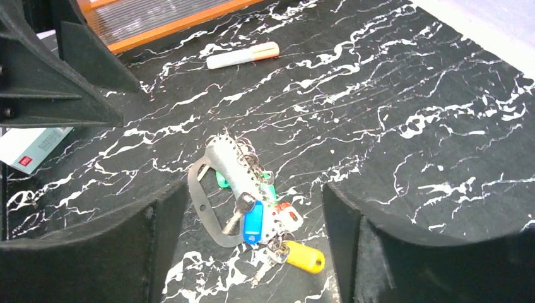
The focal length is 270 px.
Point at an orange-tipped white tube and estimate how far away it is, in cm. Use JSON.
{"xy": [264, 50], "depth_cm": 43.4}
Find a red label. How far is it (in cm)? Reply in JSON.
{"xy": [24, 161], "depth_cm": 37.8}
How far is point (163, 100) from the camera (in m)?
0.429
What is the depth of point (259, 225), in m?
0.297
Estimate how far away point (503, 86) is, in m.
0.364
